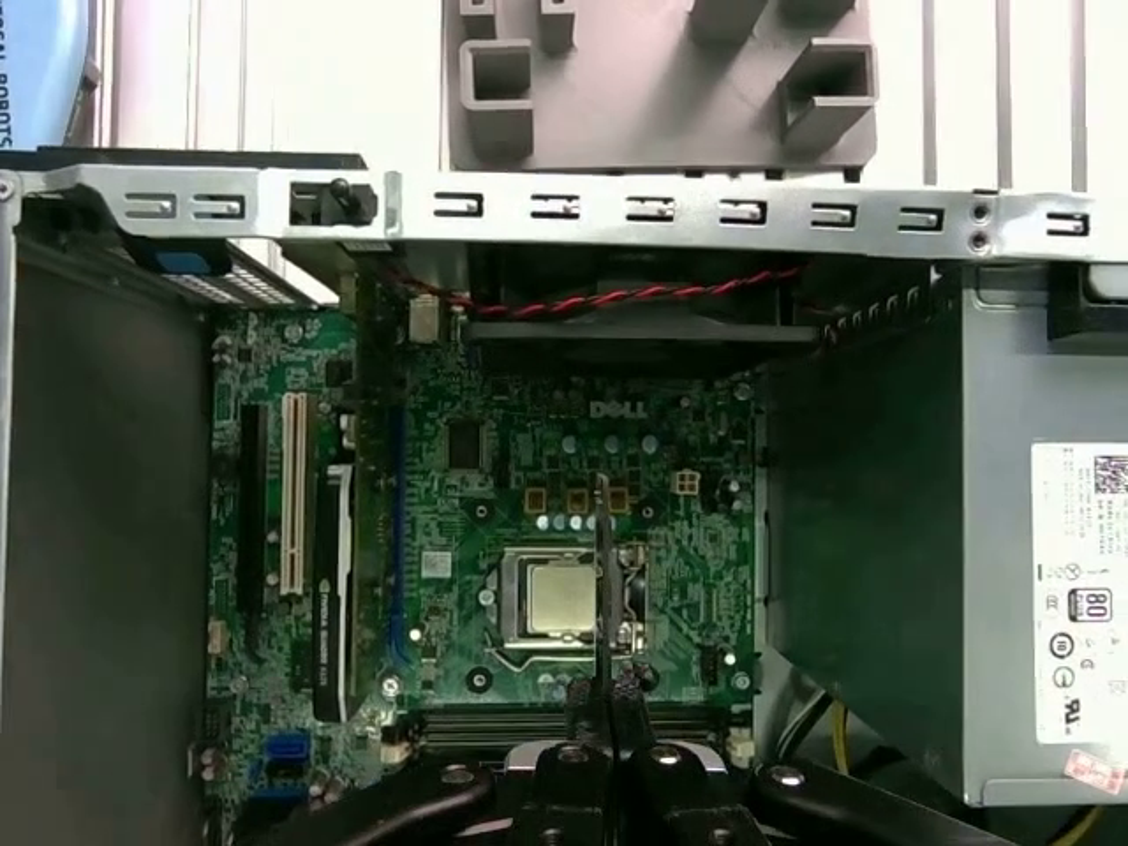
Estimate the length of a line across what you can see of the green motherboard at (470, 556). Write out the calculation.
Actual span ≈ 24.2 cm
Edge pixels: (212, 556), (753, 556)
Apparent span = 753 - 212 = 541 px
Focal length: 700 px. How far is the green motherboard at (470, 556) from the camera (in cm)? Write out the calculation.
Depth = focal length * actual span / apparent span = 700 * 24.2 / 541 = 31.3 cm
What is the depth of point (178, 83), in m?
0.325
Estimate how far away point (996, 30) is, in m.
0.346
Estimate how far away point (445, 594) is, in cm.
31.2
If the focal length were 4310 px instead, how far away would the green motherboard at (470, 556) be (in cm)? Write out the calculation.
Depth = focal length * actual span / apparent span = 4310 * 24.2 / 541 = 192.8 cm
